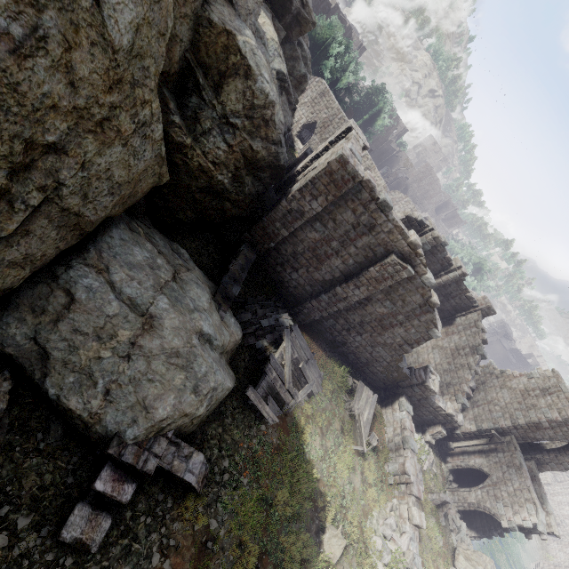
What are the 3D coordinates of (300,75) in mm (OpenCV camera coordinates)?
(1080, -13753, 18688)

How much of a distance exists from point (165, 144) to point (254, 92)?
11.7ft

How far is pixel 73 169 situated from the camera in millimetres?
6176

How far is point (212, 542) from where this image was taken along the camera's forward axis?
7898 mm

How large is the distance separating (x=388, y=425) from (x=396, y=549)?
6.43 meters

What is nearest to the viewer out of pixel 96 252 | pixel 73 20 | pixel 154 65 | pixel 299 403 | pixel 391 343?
pixel 73 20

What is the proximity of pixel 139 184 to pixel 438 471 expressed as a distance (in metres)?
26.5

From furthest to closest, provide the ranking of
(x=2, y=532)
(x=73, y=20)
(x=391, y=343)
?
(x=391, y=343)
(x=2, y=532)
(x=73, y=20)

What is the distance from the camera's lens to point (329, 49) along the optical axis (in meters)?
35.2

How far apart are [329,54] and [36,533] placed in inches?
1903

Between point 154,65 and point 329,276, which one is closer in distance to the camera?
point 154,65

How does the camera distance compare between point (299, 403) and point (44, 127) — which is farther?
point (299, 403)

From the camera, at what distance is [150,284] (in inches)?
335

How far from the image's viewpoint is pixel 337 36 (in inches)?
1361

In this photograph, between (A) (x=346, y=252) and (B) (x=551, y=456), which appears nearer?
(A) (x=346, y=252)

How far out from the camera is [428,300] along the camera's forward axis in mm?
14242

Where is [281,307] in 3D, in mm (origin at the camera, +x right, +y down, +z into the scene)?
(-170, 1238, 15531)

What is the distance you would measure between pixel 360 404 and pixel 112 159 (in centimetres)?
1608

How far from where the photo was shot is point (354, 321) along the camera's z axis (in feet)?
53.4

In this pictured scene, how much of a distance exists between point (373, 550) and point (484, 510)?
13.2m

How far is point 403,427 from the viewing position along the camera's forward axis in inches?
680

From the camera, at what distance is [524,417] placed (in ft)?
70.0

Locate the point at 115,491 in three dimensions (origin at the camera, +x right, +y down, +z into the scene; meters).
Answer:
(-3.77, 4.60, 6.33)
